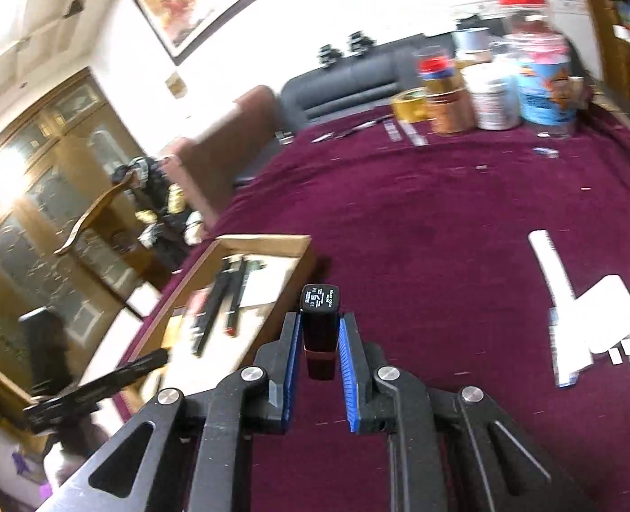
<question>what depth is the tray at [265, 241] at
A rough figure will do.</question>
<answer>0.39 meters</answer>
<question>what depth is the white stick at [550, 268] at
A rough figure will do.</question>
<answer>0.19 meters</answer>
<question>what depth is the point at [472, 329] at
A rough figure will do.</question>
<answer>0.20 meters</answer>
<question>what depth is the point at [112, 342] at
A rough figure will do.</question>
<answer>1.98 meters</answer>
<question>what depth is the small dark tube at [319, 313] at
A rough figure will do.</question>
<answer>0.12 meters</answer>
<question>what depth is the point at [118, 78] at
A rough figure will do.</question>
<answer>2.05 meters</answer>
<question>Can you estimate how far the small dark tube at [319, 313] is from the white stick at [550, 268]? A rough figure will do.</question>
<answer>0.23 meters</answer>
